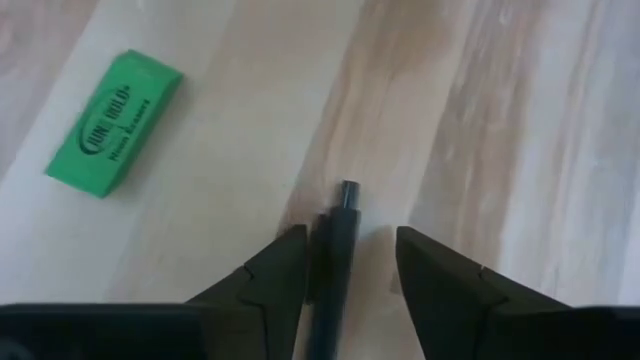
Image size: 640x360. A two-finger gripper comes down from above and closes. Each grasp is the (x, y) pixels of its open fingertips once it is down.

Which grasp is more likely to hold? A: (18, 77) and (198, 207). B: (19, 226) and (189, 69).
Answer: A

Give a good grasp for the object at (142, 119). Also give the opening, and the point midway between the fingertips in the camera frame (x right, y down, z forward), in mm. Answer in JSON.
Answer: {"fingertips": [[60, 95], [178, 151]], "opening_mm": 42, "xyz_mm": [-67, -20, 107]}

